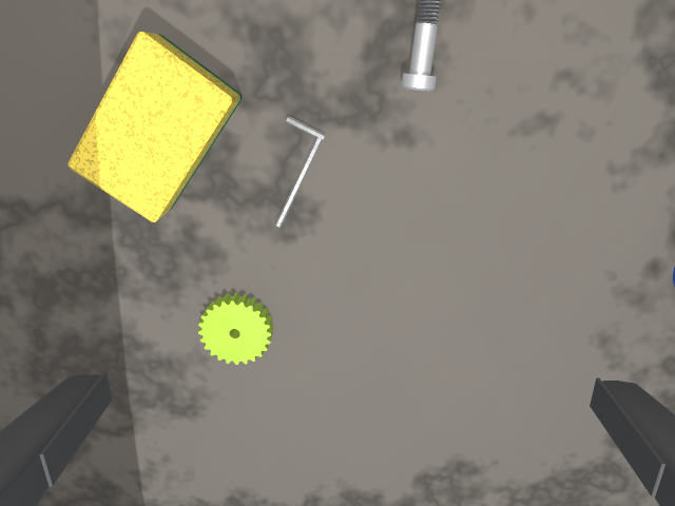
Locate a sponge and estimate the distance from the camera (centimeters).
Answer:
[153,127], 26.4 centimeters

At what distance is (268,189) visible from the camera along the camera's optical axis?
12.02 inches

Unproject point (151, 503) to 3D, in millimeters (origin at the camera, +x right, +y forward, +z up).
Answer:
(-154, 405, -208)

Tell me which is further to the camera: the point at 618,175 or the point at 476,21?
the point at 618,175

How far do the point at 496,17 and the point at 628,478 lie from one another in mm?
356

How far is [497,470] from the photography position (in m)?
0.383

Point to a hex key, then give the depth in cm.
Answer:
(305, 167), 29.6 cm

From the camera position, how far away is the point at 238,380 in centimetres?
35.8

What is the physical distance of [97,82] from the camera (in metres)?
0.284

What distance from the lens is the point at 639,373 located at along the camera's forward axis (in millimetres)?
348

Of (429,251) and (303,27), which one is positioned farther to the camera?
(429,251)

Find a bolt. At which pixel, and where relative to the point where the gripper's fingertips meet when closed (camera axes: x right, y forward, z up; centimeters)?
[423, 49], offset (4.3, 15.6, 13.8)

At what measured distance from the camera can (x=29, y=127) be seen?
0.295 metres

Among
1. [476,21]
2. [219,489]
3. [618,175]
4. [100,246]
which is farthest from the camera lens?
[219,489]

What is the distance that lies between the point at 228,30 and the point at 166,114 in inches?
2.36

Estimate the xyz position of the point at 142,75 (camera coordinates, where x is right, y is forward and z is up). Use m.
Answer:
(-0.102, 0.255, 0.093)

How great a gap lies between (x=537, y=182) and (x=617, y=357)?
14.5 centimetres

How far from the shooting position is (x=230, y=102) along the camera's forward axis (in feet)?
0.854

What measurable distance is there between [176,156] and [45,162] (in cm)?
9.7

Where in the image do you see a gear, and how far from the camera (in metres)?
(236, 328), 0.328 metres

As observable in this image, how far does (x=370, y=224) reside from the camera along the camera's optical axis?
0.312 meters
